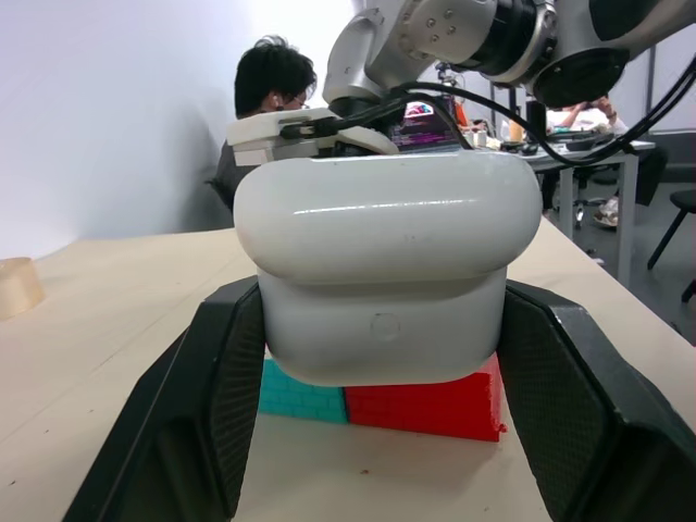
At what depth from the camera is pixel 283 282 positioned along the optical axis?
0.266 feet

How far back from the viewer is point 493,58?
29.2cm

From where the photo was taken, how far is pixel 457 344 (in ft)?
0.27

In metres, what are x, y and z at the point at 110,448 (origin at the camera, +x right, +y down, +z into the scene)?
(-0.032, 0.026, 0.058)

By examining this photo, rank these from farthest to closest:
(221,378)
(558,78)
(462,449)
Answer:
(558,78) → (462,449) → (221,378)

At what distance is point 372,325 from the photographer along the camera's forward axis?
0.08m

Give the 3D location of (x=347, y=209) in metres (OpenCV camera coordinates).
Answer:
(0.000, -0.009, 0.072)

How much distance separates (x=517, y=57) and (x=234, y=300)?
0.968 feet

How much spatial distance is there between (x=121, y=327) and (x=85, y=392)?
0.396 feet

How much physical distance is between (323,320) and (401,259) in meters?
0.02

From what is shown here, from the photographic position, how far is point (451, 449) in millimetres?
221

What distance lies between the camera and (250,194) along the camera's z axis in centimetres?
7.8

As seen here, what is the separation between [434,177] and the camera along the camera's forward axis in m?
0.07

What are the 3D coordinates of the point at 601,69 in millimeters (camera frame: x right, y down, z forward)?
(175, -132, 289)

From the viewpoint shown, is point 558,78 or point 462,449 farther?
point 558,78

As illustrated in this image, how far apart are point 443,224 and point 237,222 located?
0.04 m

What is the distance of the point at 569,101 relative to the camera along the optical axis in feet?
1.05

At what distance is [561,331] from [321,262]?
0.04 meters

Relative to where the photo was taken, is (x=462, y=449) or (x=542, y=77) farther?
(x=542, y=77)

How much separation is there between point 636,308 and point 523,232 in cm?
34.6

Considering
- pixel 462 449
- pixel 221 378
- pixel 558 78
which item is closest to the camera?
pixel 221 378

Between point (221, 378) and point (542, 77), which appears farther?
point (542, 77)

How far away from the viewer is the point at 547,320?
73 mm
